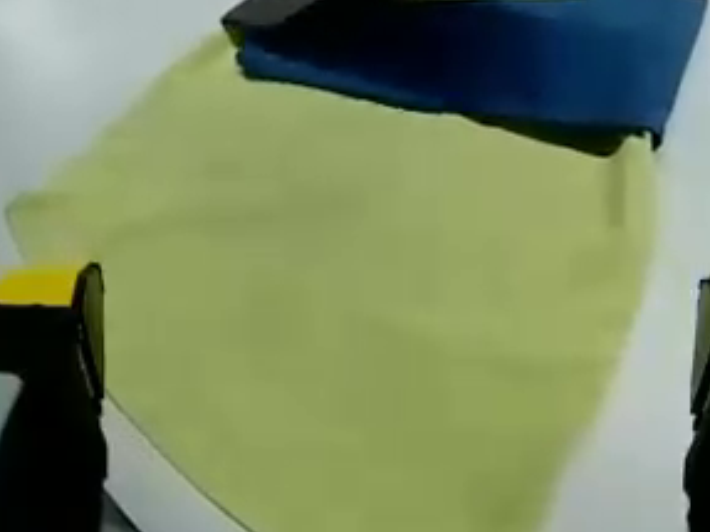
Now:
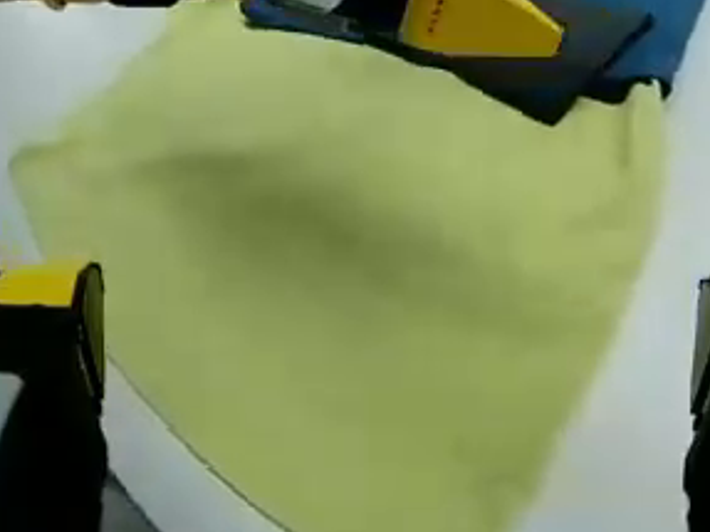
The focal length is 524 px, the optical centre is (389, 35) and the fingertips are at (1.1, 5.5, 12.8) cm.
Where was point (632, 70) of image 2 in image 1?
[624, 120]
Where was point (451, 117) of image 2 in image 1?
[449, 162]
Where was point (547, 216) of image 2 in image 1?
[546, 258]
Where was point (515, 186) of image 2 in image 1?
[514, 229]
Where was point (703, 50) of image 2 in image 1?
[693, 97]
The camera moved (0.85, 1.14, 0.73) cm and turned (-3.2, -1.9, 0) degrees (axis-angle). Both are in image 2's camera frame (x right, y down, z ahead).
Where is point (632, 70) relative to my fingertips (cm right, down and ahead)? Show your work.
Match in image 1: (624, 120)
Lens distortion: too large to triangulate
Estimated depth ~ 23.5 cm
Right of the camera ~ 11.8 cm
Down from the camera ~ 1.7 cm
Offset = (right, down, depth) - fingertips = (11.8, 1.7, 23.5) - (1.1, 5.5, 12.8) = (10.7, -3.8, 10.7) cm
Is that point where the fingertips would close? no
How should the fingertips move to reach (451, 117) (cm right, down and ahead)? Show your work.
Match in image 1: (449, 162)
Lens distortion: small
Corrected for the turn = (449, 162) rotated by (3.2, 1.9, 0) degrees = (466, 132)
Parallax in x = 466 - 451 = 15 px
Pixels from centre = 466 - 389 = 77 px
Depth = (focal length * move right - pixels from centre * move ahead) / parallax = (524 * 0.85 - 77 * 0.73) / 15 = (445.4 - 56.21) / 15 = 389.19 / 15 = 25.9 cm
Right of the camera = (x - centre x) * depth / focal length = (451 - 389) * 25.9 / 524 = 3.1 cm
Down from the camera = (y - centre y) * depth / focal length = (117 - 35) * 25.9 / 524 = 4.1 cm
Offset = (right, down, depth) - fingertips = (3.1, 4.1, 25.9) - (1.1, 5.5, 12.8) = (2.0, -1.4, 13.1) cm
Is that point where the fingertips would close? no
